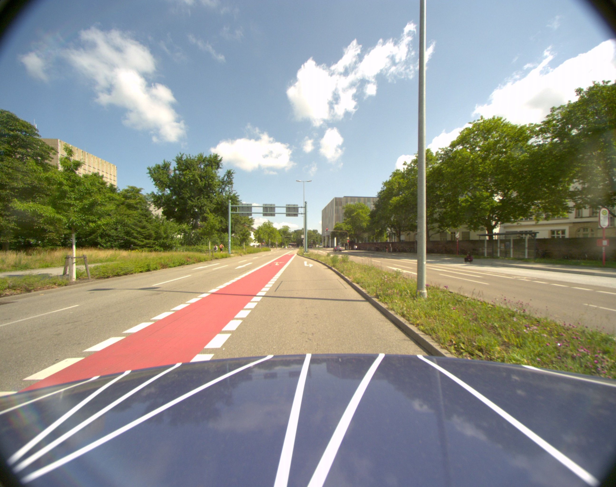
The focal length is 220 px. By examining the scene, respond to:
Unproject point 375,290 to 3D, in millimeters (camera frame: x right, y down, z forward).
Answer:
(2131, 1416, 6934)

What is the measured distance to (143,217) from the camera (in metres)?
28.6

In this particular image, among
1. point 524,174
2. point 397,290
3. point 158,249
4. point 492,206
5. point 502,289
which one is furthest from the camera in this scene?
point 158,249

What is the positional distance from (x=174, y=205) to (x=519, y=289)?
136 ft

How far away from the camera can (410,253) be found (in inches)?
1494

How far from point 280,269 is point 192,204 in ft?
89.2

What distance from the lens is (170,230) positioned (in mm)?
29312

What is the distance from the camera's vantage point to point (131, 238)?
2773cm

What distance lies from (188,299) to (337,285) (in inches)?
212

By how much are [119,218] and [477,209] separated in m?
46.8

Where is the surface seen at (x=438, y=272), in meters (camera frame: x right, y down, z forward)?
(7.82, 1.62, 13.08)

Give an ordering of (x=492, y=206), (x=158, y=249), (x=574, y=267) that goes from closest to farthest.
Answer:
1. (x=574, y=267)
2. (x=492, y=206)
3. (x=158, y=249)

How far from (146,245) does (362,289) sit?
3114 cm

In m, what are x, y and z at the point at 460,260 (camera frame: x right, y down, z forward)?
(15.45, 1.44, 22.09)

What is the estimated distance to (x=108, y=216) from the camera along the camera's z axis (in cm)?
1095

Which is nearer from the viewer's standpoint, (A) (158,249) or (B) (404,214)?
(A) (158,249)

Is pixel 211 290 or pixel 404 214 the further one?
pixel 404 214

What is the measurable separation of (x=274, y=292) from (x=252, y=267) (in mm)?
9583

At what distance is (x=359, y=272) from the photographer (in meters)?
10.4

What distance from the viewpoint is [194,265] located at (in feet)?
60.3

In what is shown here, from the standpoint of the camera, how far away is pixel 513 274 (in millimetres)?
13125

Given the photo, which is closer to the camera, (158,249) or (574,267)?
(574,267)

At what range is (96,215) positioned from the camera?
1033 cm
